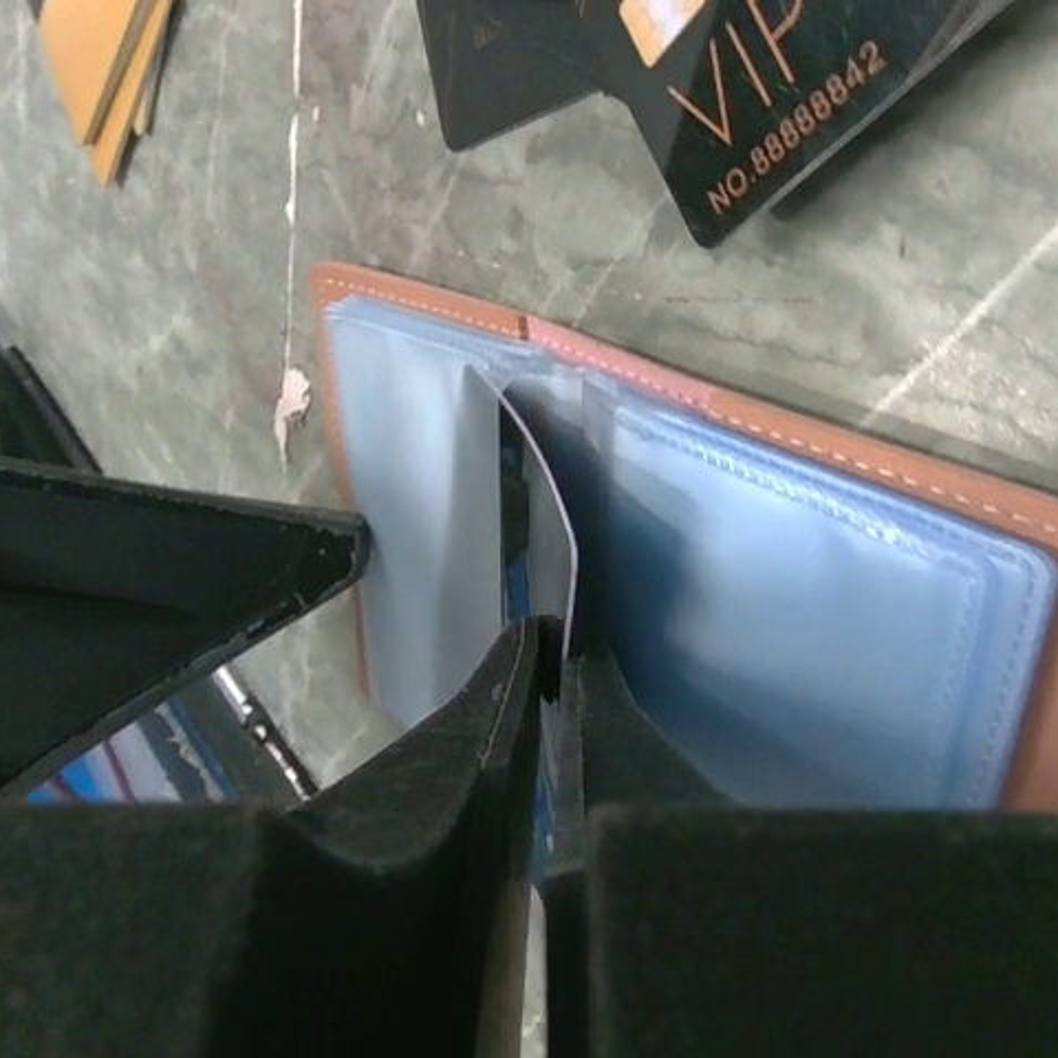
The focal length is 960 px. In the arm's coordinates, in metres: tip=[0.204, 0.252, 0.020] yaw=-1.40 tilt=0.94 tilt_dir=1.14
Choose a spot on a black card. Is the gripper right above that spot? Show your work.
Black card: pixel (501, 87)
Spot straight below the gripper: (618, 617)
Gap right in the image ≈ -0.025 m
Gap up in the image ≈ 0.080 m
Image right, in the arm's axes = (cos(yaw), sin(yaw)) = (cos(-1.40), sin(-1.40)) = (0.170, -0.985)
Image up, in the arm's axes = (-sin(yaw), cos(yaw)) = (0.985, 0.170)
Move = gap right * image right + gap up * image up = -0.025 * (0.170, -0.985) + 0.080 * (0.985, 0.170) = (0.075, 0.038) m
Goal = tip + move = (0.204, 0.252) + (0.075, 0.038) = (0.279, 0.290) m
Distance to move = sqrt(0.075^2 + 0.038^2) = 0.084 m
Lined up (within 0.02 m)? 0.084 >= 0.02, so no
